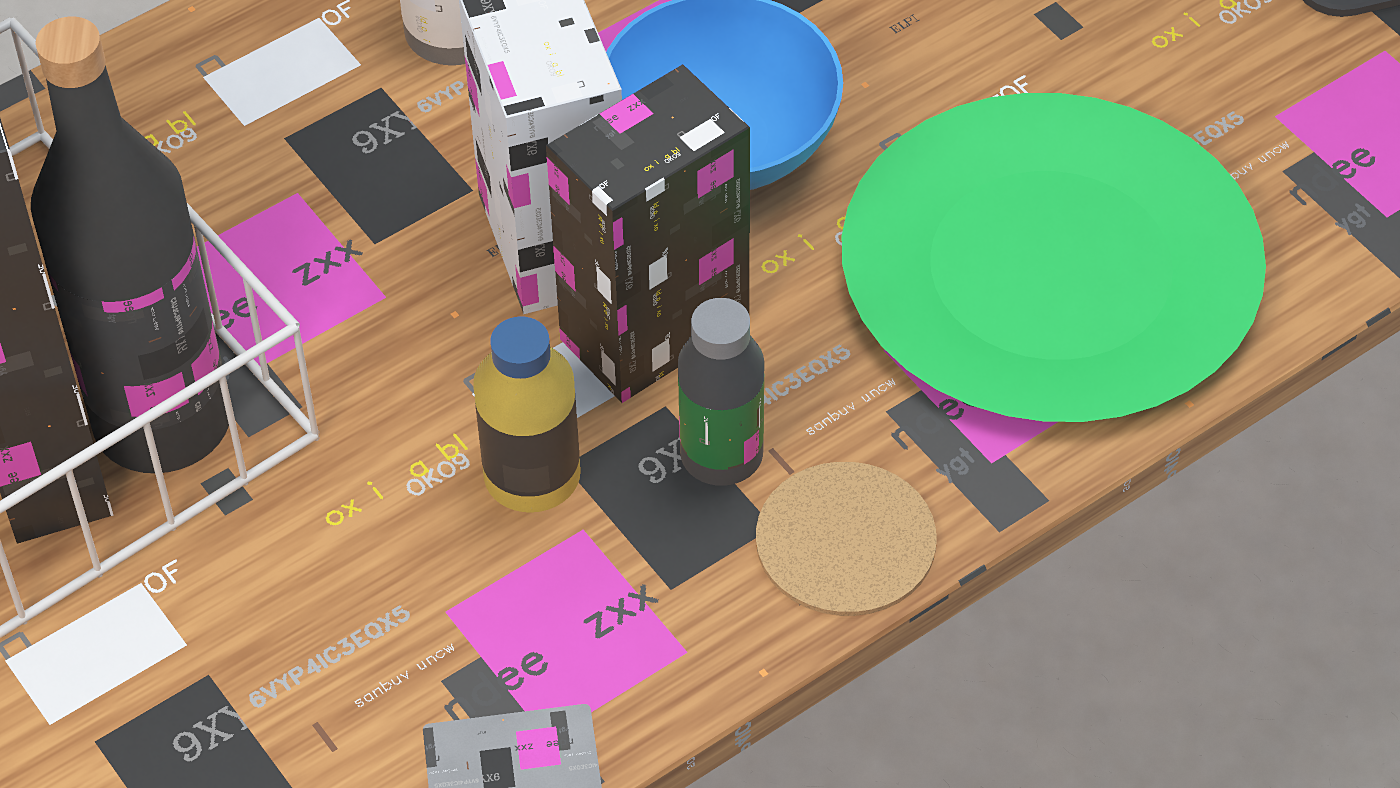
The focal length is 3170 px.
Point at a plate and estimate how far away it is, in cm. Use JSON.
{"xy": [1053, 257], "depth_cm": 178.3}
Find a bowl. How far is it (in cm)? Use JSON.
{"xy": [743, 70], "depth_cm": 186.0}
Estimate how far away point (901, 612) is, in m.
1.649
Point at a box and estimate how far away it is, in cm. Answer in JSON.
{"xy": [648, 226], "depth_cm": 162.9}
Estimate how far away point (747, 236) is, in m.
1.700
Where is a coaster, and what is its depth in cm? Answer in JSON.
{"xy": [846, 538], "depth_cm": 167.2}
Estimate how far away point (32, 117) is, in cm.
185.9
